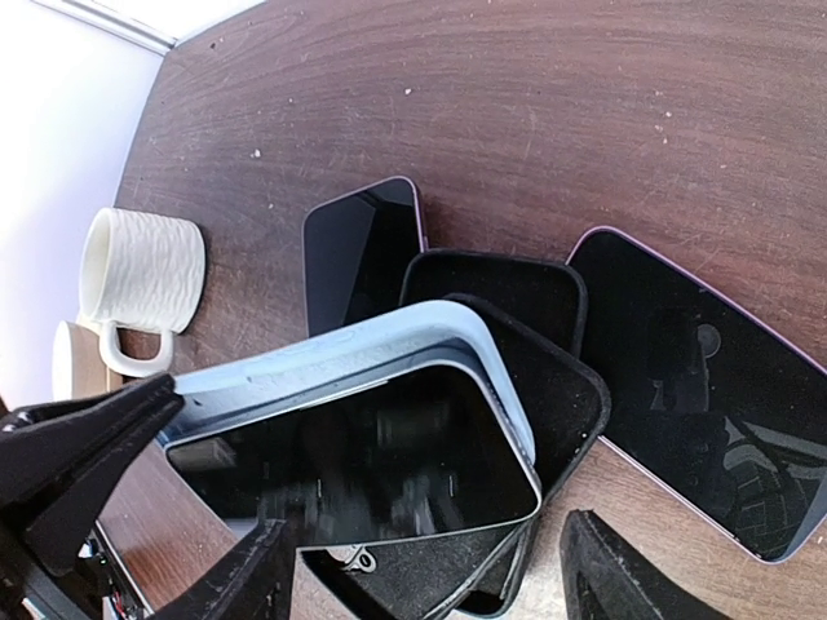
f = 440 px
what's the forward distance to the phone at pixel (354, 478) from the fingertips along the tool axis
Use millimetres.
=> 41 millimetres.
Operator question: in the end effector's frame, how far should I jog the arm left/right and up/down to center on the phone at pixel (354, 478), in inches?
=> You'd move 0.9 inches left and 0.8 inches down.
